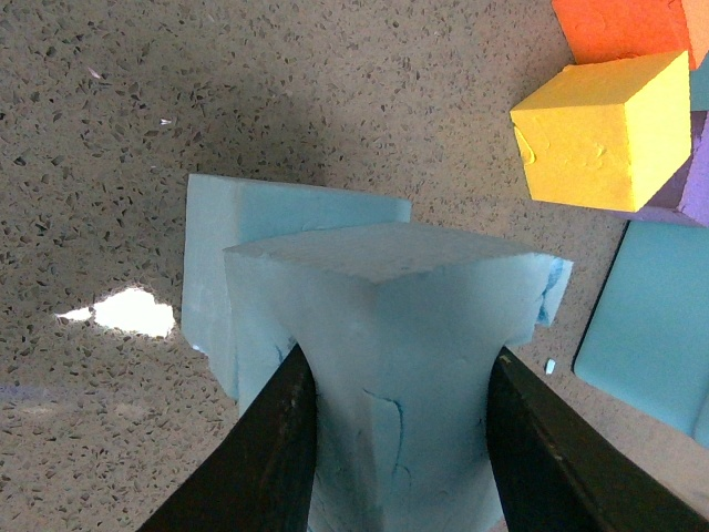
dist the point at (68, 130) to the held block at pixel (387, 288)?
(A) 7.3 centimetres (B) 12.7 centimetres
B
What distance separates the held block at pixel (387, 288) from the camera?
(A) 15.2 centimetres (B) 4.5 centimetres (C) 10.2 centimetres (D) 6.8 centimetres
D
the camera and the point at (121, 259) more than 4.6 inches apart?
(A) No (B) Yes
B
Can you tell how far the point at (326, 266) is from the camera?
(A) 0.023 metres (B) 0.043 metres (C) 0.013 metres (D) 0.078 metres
D
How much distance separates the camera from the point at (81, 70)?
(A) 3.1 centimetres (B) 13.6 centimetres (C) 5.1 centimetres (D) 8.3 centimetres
B
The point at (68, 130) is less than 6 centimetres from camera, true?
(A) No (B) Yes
A
